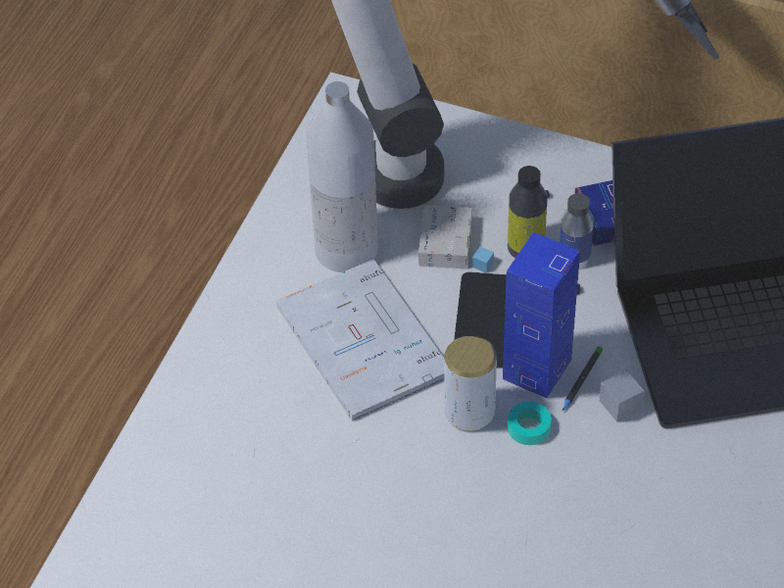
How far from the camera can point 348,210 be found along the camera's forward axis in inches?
105.91

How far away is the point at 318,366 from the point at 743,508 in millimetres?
582

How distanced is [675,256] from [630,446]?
0.965 ft

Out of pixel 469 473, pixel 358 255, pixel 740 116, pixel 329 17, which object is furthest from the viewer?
pixel 329 17

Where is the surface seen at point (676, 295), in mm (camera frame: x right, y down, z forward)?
(384, 2, 2736)

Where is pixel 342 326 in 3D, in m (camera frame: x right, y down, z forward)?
(-0.066, 0.044, 2.712)

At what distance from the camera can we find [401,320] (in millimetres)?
2717

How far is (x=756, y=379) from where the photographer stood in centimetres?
264.5

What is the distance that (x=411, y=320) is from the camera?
2.716 metres

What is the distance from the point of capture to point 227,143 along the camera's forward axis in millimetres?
4238

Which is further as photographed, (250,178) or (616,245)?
(250,178)

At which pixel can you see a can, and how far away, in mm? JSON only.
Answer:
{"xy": [469, 382], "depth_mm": 2532}

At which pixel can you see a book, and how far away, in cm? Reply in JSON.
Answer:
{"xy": [363, 339], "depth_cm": 269.8}

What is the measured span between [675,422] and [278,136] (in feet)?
5.962

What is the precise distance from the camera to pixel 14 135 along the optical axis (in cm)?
426.4

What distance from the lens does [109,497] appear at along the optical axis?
256.4 centimetres

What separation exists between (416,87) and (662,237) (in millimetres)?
388

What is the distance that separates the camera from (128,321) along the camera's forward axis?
3.941m

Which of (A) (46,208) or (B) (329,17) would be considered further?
(B) (329,17)
